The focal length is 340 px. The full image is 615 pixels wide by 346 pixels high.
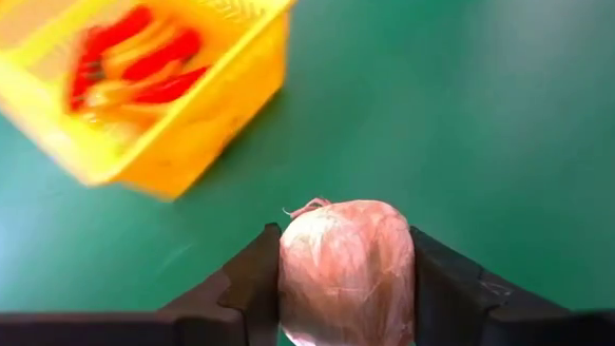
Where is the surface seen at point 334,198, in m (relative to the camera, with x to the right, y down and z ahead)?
(0.014, 0.013, 0.171)

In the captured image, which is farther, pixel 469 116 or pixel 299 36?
pixel 299 36

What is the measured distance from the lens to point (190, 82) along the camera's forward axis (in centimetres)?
20.0

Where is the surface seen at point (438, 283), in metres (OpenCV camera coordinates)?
(0.030, 0.025, 0.076)

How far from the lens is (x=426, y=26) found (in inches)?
8.47

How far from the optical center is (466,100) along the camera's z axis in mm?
187

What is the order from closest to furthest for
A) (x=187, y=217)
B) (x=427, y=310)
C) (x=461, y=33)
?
(x=427, y=310)
(x=187, y=217)
(x=461, y=33)

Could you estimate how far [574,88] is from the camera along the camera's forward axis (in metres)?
0.184

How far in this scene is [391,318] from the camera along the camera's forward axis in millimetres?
83

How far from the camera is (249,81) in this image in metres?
0.165

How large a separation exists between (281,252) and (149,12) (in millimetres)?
214

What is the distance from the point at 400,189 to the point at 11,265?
204mm

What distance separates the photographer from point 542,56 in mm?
195

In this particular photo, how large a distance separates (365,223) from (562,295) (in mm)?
112

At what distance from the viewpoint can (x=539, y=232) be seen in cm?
15.2

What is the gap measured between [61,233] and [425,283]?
18.7cm

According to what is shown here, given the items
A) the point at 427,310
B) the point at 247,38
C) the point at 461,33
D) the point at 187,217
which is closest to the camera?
the point at 427,310

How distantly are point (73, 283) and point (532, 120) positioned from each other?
0.248 meters

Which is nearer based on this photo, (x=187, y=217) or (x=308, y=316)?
(x=308, y=316)

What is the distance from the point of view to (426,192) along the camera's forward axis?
0.167 metres

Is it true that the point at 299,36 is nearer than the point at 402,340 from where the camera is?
No

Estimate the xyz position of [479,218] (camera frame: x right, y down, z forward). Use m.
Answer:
(0.080, 0.021, 0.158)
